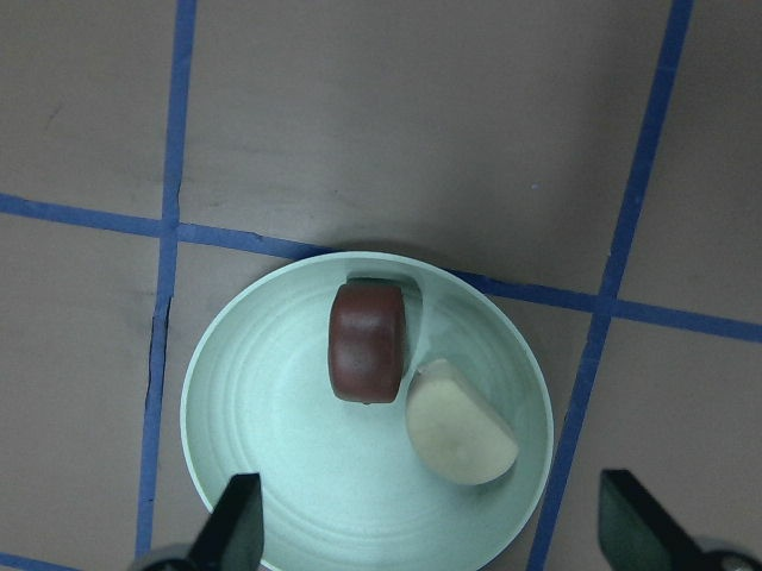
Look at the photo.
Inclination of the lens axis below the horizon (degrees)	77°
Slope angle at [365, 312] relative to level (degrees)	29°
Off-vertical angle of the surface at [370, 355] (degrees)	84°
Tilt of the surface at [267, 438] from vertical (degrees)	85°
